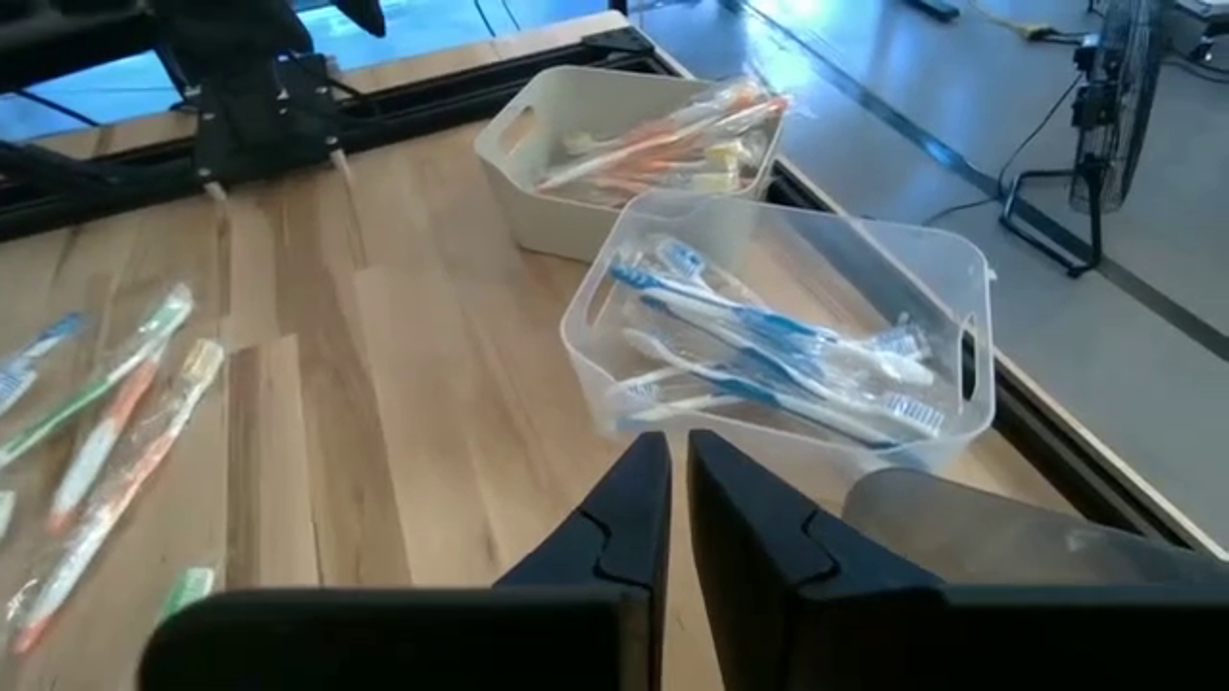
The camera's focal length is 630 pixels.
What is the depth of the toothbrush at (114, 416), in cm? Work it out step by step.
True size ≈ 12.1 cm
Edge pixels: (49, 528), (154, 349)
Size in pixels = √((154 - 49)² + (528 - 349)²) = 208 px
Depth = focal length × true size / size in pixels = 630 × 12.1 / 208 = 36.6 cm
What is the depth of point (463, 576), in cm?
30.5
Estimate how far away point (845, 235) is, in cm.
35.4
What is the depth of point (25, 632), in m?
0.296
